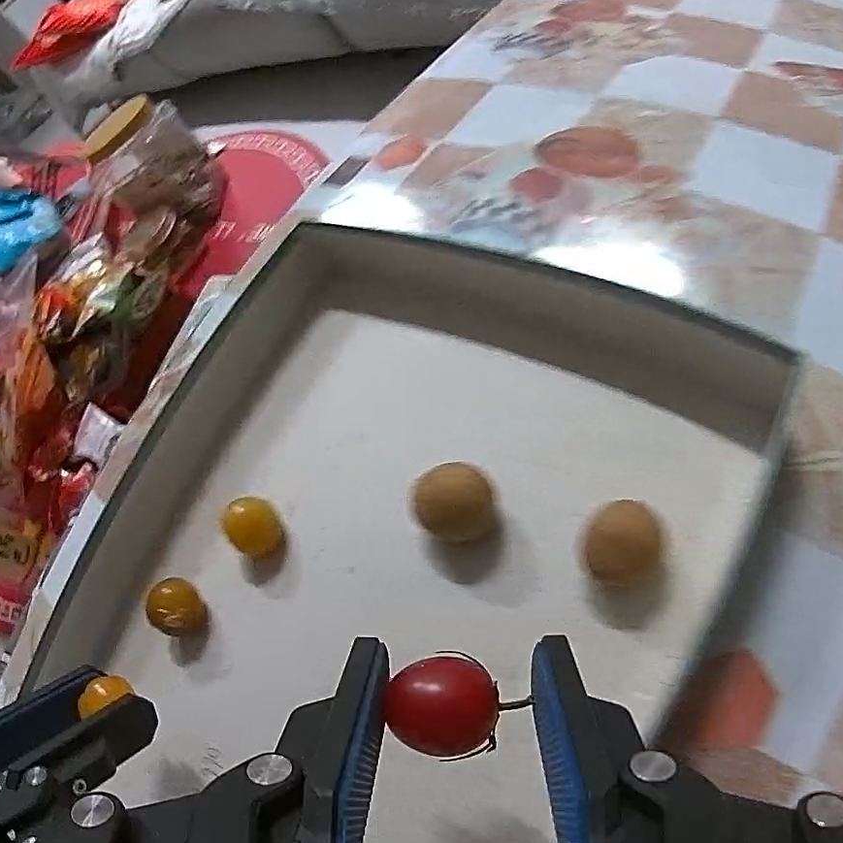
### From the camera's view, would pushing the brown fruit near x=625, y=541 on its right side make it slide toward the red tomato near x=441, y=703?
Yes

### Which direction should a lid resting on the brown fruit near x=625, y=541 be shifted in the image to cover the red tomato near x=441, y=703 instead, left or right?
Left

